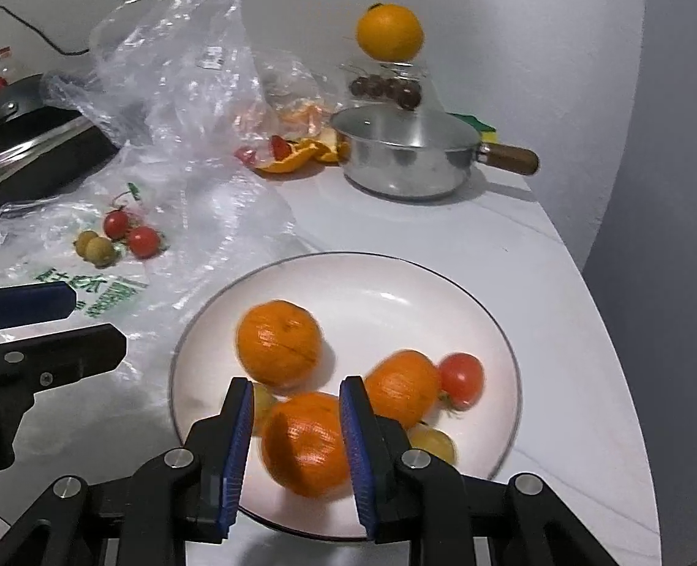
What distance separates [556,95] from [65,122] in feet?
2.618

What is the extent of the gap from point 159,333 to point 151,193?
0.547 ft

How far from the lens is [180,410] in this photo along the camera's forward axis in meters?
0.155

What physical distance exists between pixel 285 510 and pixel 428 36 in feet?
2.154

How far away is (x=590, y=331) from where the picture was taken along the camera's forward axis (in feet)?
0.802

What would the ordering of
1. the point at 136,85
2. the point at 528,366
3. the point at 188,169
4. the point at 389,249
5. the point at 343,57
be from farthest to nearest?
the point at 343,57
the point at 136,85
the point at 389,249
the point at 188,169
the point at 528,366

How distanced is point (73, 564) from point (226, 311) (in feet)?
0.592

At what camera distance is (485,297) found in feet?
0.887

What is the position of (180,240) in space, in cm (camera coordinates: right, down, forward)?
(-14.0, -3.7, 29.3)

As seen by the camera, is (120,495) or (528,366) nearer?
(120,495)

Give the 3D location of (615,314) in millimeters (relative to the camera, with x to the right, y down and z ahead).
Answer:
(384, 43, 439)

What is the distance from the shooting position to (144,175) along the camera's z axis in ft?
1.014

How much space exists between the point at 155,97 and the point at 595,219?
32.29 inches

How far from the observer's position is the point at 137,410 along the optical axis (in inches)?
6.93

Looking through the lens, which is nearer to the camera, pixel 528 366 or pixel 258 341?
pixel 258 341

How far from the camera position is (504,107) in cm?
58.0

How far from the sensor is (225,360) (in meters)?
0.199

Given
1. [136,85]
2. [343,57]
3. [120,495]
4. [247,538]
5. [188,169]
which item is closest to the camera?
[120,495]

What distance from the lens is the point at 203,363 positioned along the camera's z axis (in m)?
0.188

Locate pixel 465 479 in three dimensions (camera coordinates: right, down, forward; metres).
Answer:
(0.028, 0.044, 0.075)

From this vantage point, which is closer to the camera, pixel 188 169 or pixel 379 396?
pixel 379 396

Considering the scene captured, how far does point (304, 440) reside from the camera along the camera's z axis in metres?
0.135

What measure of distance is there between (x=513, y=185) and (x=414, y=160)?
176 millimetres
